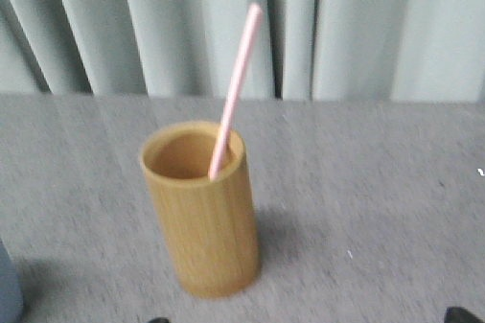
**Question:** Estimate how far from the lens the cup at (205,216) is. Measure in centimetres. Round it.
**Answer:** 34 centimetres

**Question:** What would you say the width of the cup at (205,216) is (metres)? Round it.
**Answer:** 0.07 metres

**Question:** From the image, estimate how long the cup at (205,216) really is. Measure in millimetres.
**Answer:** 148 millimetres

